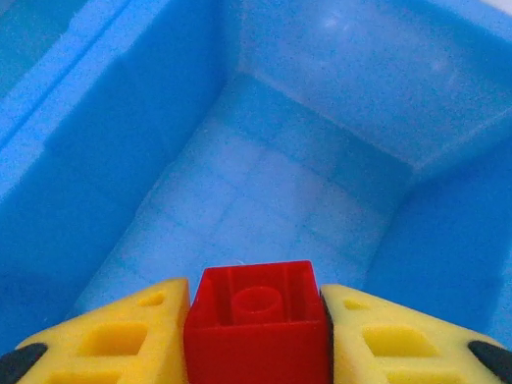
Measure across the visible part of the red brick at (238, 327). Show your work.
Physical size ≈ 2.7 cm
Edge pixels: (184, 327), (329, 327)
Size in pixels = 329 - 184 = 145 px
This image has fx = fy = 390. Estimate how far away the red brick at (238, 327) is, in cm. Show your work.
Distance from the camera = focal length · physical size / size in pixels = 390 · 2.7 / 145 = 7.3 cm
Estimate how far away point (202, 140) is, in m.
0.228
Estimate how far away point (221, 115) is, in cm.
23.3
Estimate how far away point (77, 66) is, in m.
0.119
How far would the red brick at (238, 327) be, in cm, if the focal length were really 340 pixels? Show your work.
Distance from the camera = focal length · physical size / size in pixels = 340 · 2.7 / 145 = 6.3 cm
